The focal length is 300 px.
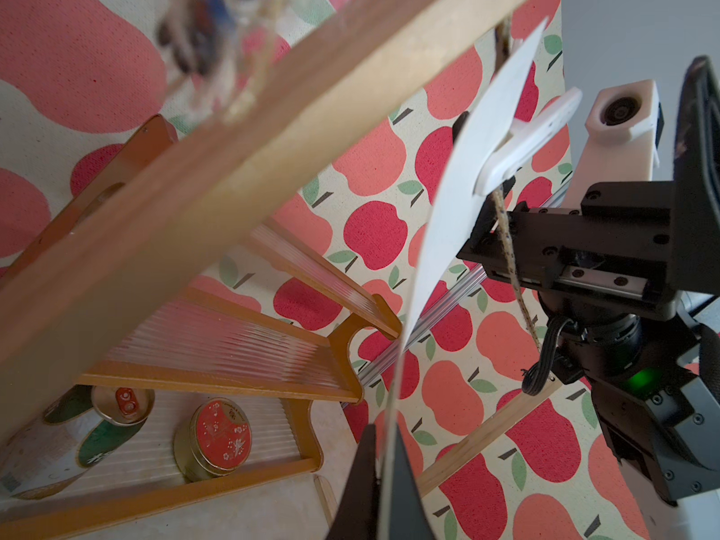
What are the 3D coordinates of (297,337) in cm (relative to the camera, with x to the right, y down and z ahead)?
(-11.3, 11.6, 56.6)

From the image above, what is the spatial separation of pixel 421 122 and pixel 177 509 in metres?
0.651

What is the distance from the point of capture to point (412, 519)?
0.200 ft

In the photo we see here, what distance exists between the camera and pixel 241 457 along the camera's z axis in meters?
0.443

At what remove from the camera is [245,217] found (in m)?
0.059

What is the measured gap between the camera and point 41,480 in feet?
0.882

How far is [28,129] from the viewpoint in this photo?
1.095 ft

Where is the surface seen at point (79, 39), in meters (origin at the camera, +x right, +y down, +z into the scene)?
(-0.279, -0.216, 0.312)

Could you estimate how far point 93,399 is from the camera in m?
0.264

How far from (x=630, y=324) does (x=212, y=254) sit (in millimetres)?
211

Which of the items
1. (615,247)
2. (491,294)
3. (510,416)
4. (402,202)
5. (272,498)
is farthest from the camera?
(491,294)

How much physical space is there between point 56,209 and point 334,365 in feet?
1.530

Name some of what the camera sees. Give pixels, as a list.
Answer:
- postcard (454, 224)
- clothespin (524, 136)

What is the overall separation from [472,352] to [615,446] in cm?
62.1

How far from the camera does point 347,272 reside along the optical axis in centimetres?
68.5

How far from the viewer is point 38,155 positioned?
0.348 m

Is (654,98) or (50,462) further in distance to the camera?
(50,462)
